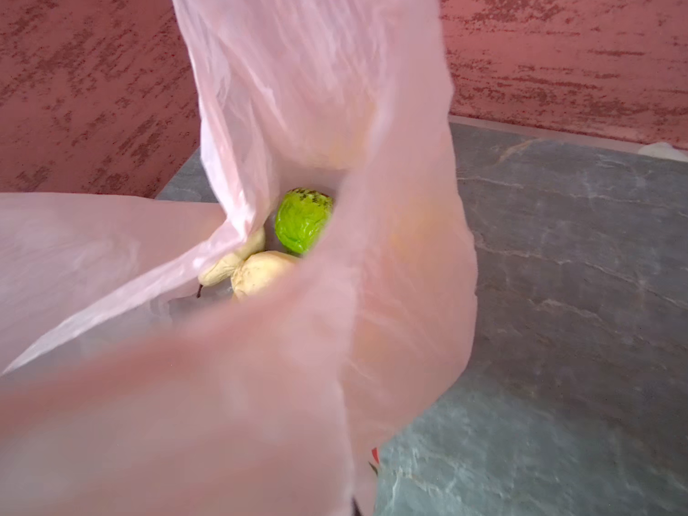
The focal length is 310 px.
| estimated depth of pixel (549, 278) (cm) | 28.2 |
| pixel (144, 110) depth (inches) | 17.2 |
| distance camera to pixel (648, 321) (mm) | 257 |
